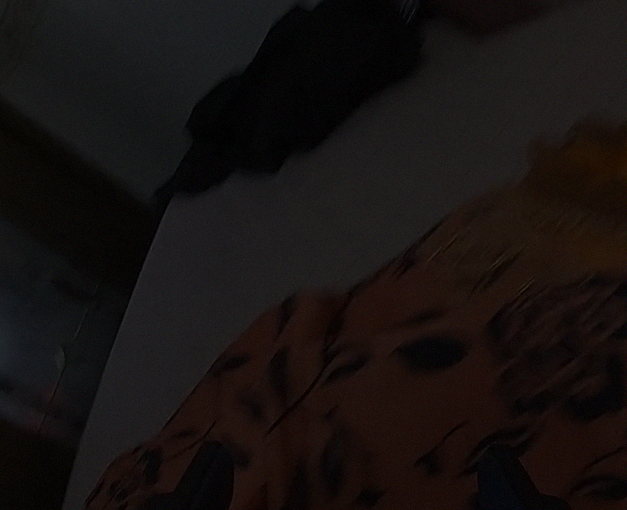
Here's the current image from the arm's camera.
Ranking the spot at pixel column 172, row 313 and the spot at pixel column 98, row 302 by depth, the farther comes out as the spot at pixel column 98, row 302.
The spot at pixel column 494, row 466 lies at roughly 9.6 cm from the camera.
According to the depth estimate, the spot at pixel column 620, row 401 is 11.3 cm from the camera.
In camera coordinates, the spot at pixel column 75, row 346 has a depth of 88.4 cm.
